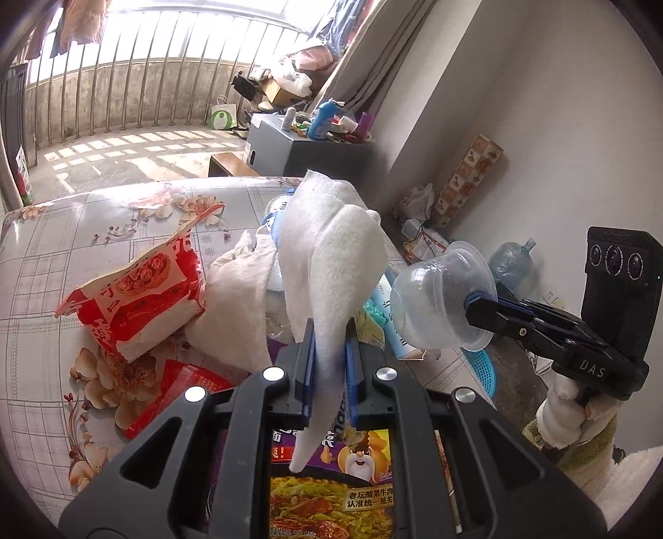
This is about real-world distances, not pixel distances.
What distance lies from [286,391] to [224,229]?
1.029ft

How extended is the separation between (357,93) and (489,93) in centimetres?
95.4

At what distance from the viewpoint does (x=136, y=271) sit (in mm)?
220

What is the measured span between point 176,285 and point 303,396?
24.0 cm

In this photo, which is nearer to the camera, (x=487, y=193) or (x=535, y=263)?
(x=535, y=263)

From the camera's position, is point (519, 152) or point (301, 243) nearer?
point (301, 243)

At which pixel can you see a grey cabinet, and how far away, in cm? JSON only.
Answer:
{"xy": [306, 155], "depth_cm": 101.8}

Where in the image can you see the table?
(54,257)

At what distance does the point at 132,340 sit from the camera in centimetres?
15.7

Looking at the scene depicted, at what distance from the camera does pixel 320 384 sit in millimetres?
96

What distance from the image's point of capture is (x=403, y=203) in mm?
1562

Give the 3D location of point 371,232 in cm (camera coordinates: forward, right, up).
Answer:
(12.9, 2.0, 1.6)

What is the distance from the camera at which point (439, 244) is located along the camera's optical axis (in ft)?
4.682

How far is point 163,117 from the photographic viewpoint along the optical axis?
152.5 cm

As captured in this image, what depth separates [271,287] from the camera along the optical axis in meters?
0.218

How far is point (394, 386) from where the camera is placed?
7.2 cm

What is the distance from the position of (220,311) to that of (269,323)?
46 millimetres

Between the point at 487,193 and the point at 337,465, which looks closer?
the point at 337,465

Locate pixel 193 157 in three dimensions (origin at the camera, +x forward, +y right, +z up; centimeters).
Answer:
(134.3, -89.2, 67.4)
